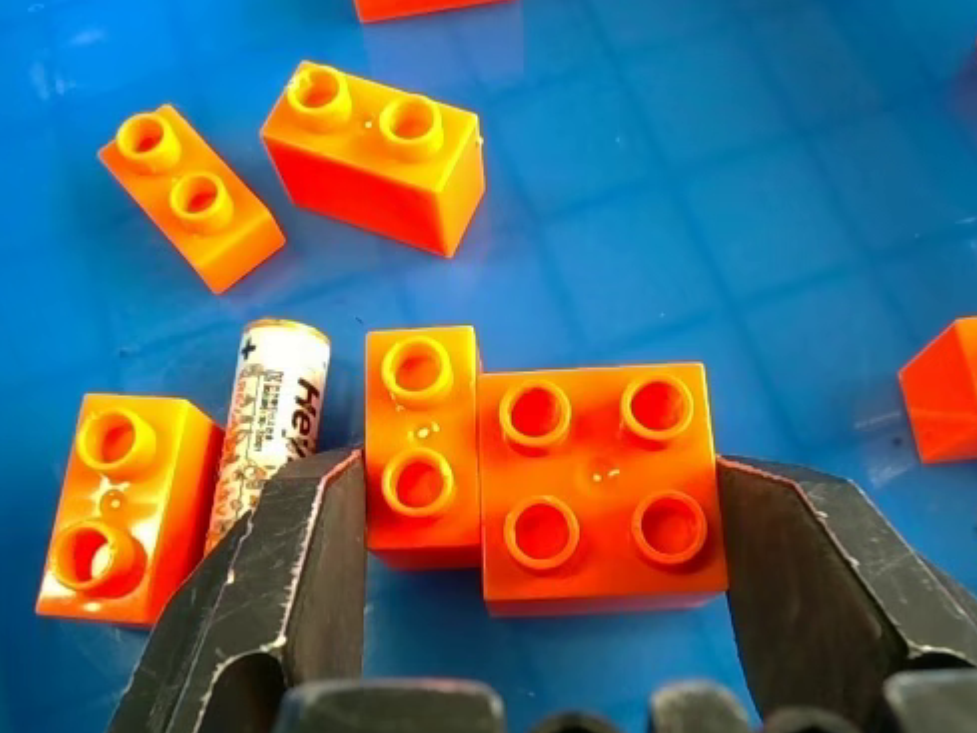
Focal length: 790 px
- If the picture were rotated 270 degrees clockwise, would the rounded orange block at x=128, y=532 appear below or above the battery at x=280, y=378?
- Below
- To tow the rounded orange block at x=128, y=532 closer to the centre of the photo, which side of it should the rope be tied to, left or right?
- Right
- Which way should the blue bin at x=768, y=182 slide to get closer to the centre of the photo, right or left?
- Left
